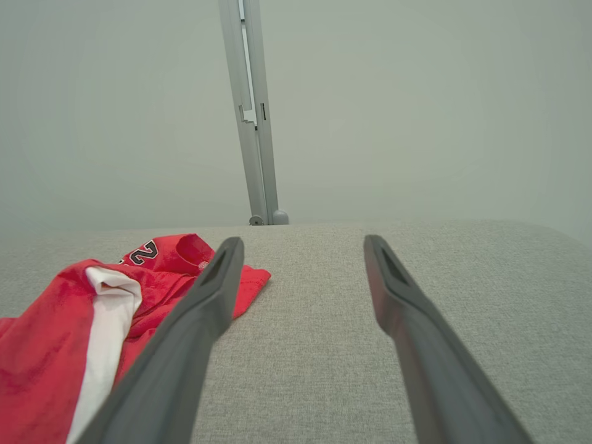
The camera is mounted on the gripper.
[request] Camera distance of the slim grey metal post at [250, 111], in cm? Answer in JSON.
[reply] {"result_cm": 66.1}
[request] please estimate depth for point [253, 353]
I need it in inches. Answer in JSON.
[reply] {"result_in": 9.8}
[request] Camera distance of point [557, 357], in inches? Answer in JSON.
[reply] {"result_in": 9.1}
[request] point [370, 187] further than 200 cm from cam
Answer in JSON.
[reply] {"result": false}
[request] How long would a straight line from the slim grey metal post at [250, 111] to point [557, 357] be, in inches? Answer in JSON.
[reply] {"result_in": 24.8}
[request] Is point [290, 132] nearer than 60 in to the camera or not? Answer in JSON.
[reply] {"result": true}
